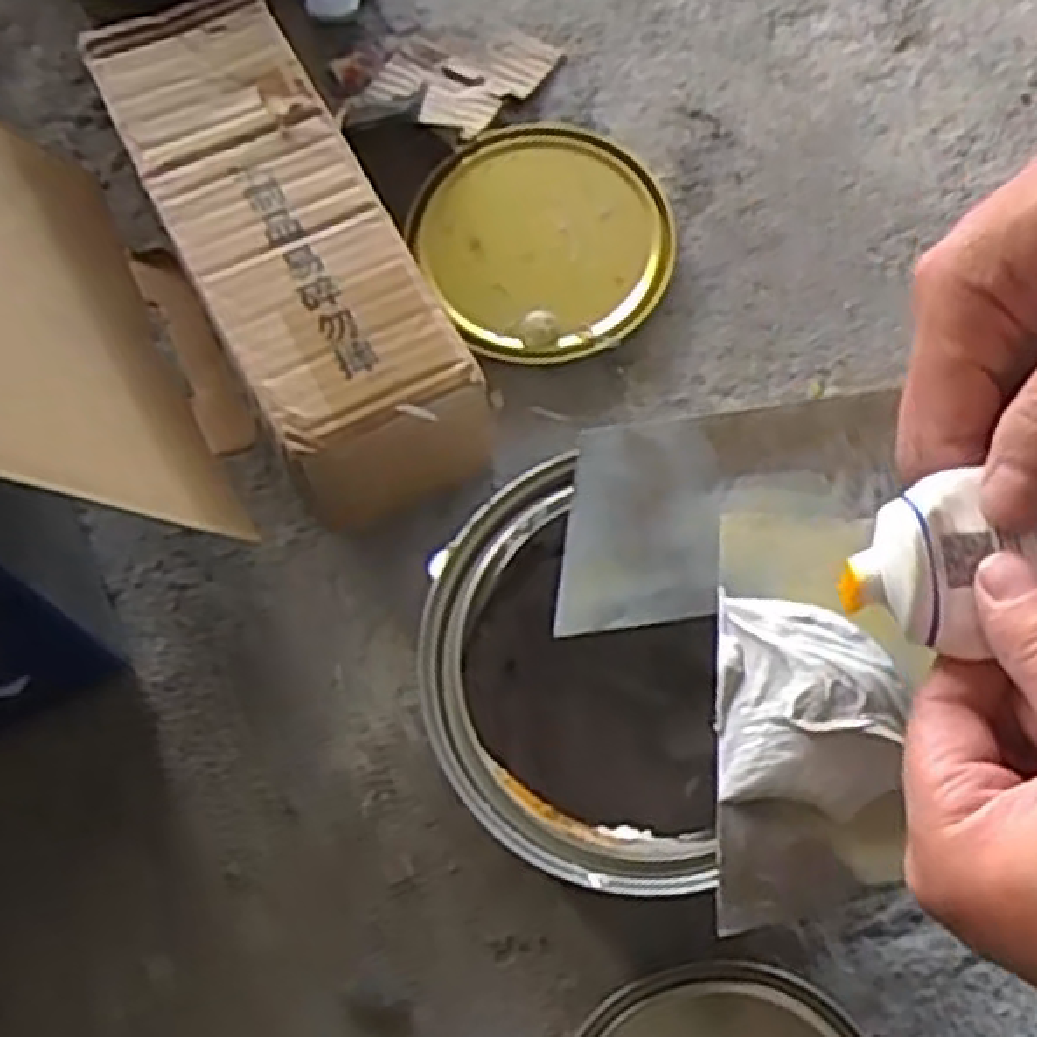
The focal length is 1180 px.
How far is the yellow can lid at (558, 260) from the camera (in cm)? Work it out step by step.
Edge pixels: (408, 244), (676, 244)
True span ≈ 14.5 cm
Apparent span = 676 - 408 = 268 px
Distance = focal length * true span / apparent span = 1180 * 14.5 / 268 = 63.8 cm
